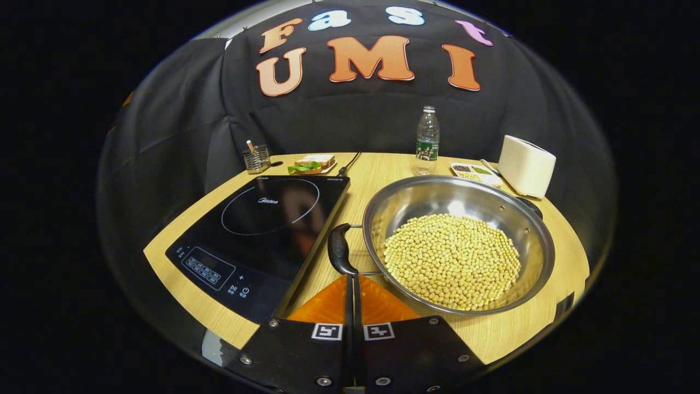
[request] How far from the camera would you say the point at [246, 238] is in centimetres? Tell me briefly.
[reply] It's roughly 23cm from the lens.
[request] From this vantage point, how far off is the point at [333, 322] in centimetres? Tell me briefly.
[reply] About 7cm.
[request] Measure the point at [208, 178] to the point at [374, 315], straight line. In centimetres, please. Tell me briefly.
[reply] Estimated: 109cm.
[request] Give the depth of the point at [374, 315] relative to the camera. In centimetres, please. Tell me briefly.
[reply] The depth is 8cm.
[request] Camera distance of the point at [303, 108] in centimetres? Tell me briefly.
[reply] Close to 71cm.
